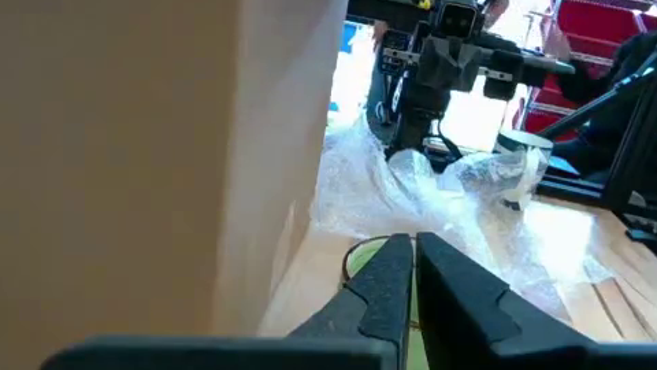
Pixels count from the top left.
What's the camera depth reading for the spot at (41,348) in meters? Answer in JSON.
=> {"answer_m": 0.224}
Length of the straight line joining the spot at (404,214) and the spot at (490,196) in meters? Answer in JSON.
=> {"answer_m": 0.150}
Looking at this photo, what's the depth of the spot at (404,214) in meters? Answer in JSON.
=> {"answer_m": 0.461}
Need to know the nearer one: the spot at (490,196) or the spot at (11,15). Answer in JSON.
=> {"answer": "spot at (11,15)"}
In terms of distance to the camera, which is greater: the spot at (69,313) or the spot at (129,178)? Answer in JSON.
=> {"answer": "spot at (69,313)"}
